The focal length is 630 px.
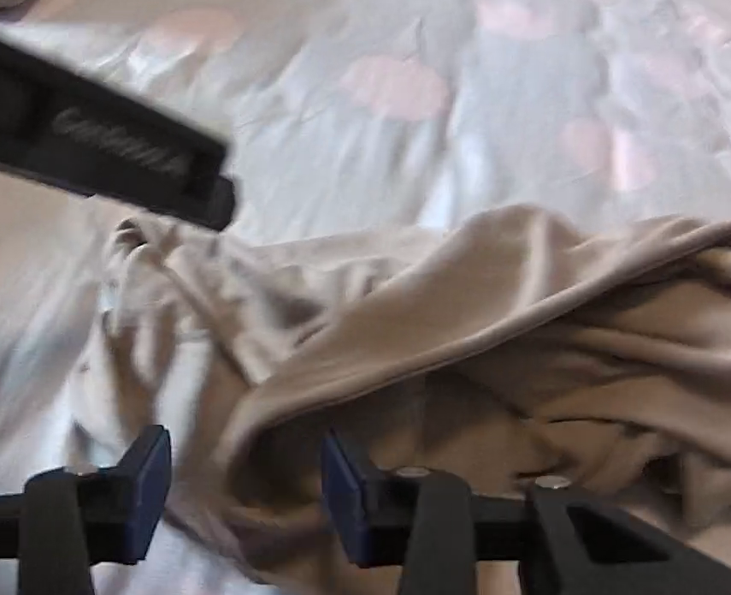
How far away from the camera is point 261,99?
0.38 meters

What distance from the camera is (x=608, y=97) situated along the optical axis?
45.9 centimetres

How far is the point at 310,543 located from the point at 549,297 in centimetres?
11.9

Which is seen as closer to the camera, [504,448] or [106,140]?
[106,140]

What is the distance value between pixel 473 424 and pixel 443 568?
6.52 inches

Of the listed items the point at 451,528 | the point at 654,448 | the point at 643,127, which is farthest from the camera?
the point at 643,127

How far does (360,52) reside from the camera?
0.43 meters

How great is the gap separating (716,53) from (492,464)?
57.5 cm

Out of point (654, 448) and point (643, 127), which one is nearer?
point (654, 448)

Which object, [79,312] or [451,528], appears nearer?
[451,528]

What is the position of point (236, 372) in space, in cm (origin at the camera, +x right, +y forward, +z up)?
(-4.6, 22.5, -2.7)

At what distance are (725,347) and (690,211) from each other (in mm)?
184

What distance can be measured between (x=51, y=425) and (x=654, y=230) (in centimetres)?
26.3

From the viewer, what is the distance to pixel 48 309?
0.858 feet

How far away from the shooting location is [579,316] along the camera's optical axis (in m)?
0.23

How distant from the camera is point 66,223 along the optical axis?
0.966ft

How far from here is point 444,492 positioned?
0.09 m

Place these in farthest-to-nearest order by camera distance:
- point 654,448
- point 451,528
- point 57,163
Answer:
point 654,448, point 57,163, point 451,528

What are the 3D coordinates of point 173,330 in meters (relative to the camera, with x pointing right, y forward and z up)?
(-0.071, 0.231, -0.013)

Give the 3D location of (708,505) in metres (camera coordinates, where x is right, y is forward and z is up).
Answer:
(0.143, 0.225, -0.082)

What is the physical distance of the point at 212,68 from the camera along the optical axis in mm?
399

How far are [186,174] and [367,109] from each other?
11.15 inches

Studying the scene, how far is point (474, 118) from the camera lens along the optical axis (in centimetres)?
40.4
